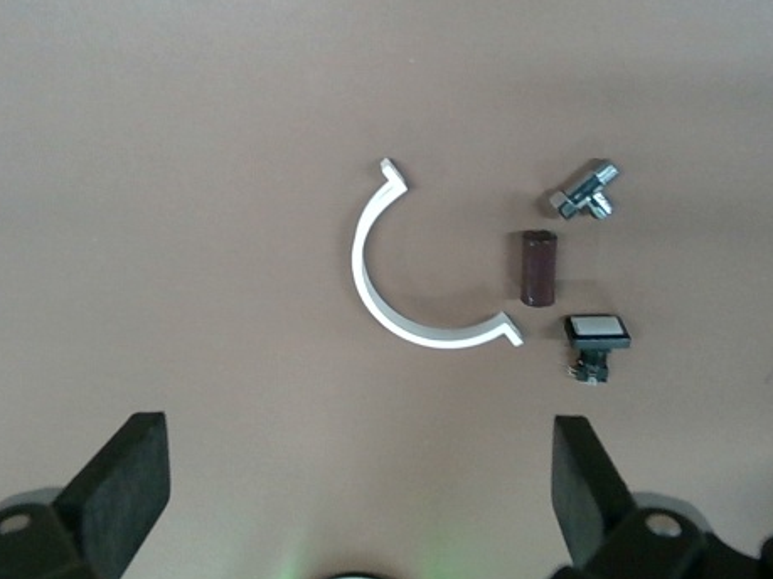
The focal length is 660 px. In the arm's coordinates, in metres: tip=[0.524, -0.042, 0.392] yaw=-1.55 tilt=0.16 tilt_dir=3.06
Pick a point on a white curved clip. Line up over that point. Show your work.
White curved clip: pixel (499, 325)
Where the gripper would land: (396, 161)
Gap right in the image ≈ 0.088 m
Gap up in the image ≈ -0.146 m
Image right, in the arm's axes = (cos(yaw), sin(yaw)) = (cos(-1.55), sin(-1.55)) = (0.021, -1.000)
Image up, in the arm's axes = (-sin(yaw), cos(yaw)) = (1.000, 0.021)
Move = gap right · image right + gap up · image up = 0.088 · (0.021, -1.000) + (-0.146) · (1.000, 0.021) = (-0.144, -0.091) m
Goal = tip + move = (0.524, -0.042) + (-0.144, -0.091) = (0.380, -0.133) m
Length of the move = √((-0.144)² + (-0.091)²) = 0.170 m
Lined up before moving (within 0.02 m)? 0.170 ≥ 0.02, so no
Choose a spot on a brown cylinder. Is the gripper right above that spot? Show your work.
Brown cylinder: pixel (539, 241)
Where the gripper would land: (396, 161)
Gap right in the image ≈ 0.120 m
Gap up in the image ≈ -0.067 m
Image right, in the arm's axes = (cos(yaw), sin(yaw)) = (cos(-1.55), sin(-1.55)) = (0.021, -1.000)
Image up, in the arm's axes = (-sin(yaw), cos(yaw)) = (1.000, 0.021)
Move = gap right · image right + gap up · image up = 0.120 · (0.021, -1.000) + (-0.067) · (1.000, 0.021) = (-0.064, -0.121) m
Goal = tip + move = (0.524, -0.042) + (-0.064, -0.121) = (0.460, -0.163) m
Length of the move = √((-0.064)² + (-0.121)²) = 0.137 m
Lined up (within 0.02 m)? 0.137 ≥ 0.02, so no
